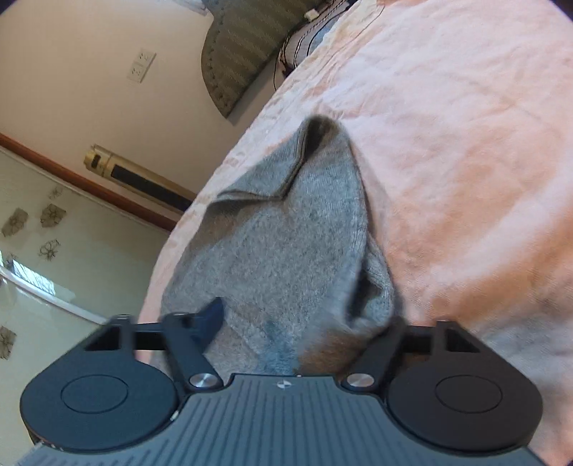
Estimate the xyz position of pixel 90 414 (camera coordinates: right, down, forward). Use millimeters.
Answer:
(-40, 36, 35)

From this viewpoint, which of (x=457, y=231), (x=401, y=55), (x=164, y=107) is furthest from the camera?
(x=164, y=107)

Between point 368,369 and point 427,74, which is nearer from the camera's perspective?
point 368,369

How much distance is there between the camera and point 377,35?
22.6cm

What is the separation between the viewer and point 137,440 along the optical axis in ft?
0.110

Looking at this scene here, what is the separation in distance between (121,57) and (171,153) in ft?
1.930

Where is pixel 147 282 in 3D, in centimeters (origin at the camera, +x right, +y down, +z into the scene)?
(-67.1, 20.9, 118.6)

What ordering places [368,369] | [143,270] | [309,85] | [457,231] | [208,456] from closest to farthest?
[208,456] < [368,369] < [457,231] < [309,85] < [143,270]

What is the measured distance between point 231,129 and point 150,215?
699 mm

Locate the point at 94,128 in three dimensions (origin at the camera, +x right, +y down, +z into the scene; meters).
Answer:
(-0.992, -0.583, 1.050)

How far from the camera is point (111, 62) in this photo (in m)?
0.865

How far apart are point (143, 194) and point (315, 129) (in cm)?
115.1

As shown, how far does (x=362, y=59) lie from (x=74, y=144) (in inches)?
60.49

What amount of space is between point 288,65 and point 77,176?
128.4 cm

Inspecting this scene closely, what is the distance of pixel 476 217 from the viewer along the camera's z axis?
89 millimetres

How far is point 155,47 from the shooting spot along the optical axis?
87.8 centimetres

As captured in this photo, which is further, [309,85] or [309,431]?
[309,85]

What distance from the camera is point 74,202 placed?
112.7 centimetres

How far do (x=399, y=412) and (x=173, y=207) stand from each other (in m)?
1.285

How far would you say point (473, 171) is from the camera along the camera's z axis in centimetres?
9.6

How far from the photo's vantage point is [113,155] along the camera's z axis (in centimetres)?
102.0

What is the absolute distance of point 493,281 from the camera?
0.245 feet

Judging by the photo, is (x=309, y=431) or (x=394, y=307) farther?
(x=394, y=307)
